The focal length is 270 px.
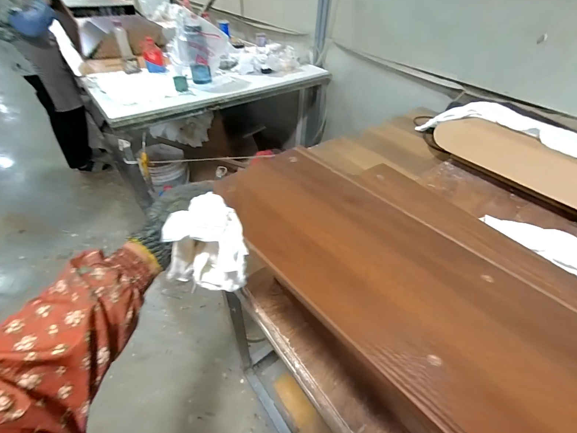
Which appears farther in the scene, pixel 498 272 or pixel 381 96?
pixel 381 96

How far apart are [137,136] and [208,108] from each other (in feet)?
1.05

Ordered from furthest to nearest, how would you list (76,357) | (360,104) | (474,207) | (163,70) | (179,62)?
(360,104), (163,70), (179,62), (474,207), (76,357)

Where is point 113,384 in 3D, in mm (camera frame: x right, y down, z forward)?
(-742, 708, 1152)

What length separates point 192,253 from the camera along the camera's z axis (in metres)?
0.35

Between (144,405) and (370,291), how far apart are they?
4.176 ft

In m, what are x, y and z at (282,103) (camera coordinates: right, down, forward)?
(-0.050, -0.899, 2.180)

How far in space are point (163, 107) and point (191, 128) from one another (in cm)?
48.5

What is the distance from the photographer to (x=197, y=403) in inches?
43.21

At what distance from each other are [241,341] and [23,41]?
165.2 centimetres

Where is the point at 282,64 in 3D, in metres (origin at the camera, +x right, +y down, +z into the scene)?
(-0.032, -0.844, 1.516)

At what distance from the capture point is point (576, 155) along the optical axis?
2.336 ft

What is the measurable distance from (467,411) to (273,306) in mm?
336

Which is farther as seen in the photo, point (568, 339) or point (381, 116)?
point (381, 116)

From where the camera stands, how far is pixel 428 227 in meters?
0.36

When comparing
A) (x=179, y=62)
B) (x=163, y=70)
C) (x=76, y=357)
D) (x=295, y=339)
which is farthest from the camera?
(x=163, y=70)

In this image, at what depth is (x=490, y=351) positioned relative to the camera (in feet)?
0.80

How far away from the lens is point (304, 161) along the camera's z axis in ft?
1.51

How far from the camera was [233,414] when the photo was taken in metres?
1.09

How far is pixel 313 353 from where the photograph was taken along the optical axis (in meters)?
0.46

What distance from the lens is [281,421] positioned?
3.484 feet

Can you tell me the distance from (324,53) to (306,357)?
1.62 meters
